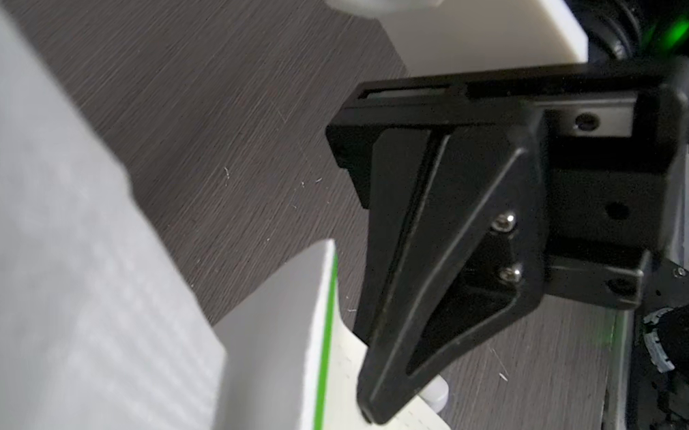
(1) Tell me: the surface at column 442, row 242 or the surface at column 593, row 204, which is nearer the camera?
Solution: The surface at column 442, row 242.
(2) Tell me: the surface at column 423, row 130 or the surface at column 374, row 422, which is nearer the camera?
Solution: The surface at column 374, row 422.
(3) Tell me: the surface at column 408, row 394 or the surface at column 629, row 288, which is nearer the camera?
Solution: The surface at column 408, row 394.
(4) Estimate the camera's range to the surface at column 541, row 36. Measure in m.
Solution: 0.146 metres.
